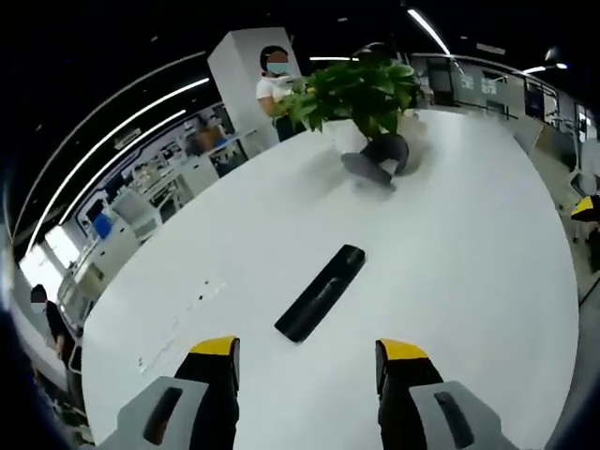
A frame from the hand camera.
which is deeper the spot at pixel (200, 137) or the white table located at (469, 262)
spot at pixel (200, 137)
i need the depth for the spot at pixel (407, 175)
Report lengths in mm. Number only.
390
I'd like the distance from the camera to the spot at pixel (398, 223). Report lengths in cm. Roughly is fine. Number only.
30
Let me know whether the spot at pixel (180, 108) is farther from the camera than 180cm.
Yes
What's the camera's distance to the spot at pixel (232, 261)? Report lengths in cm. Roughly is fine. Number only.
35
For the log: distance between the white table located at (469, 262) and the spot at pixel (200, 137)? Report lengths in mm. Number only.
3083
